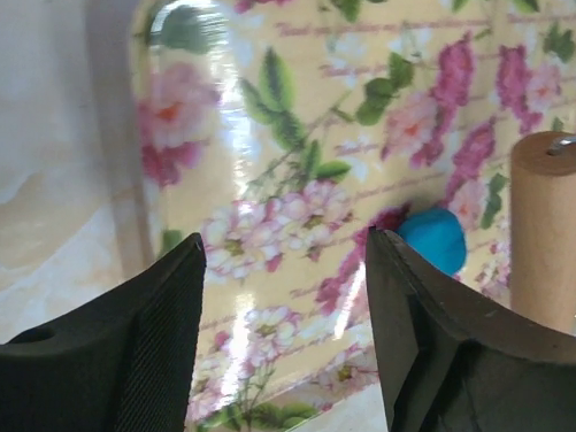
In this shot, the vertical image direction of the wooden roller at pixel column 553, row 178 with respect to the floral tray at pixel column 346, row 81 is down.
Horizontally in the image, the wooden roller is, relative to the floral tray at pixel column 346, row 81, to the right.
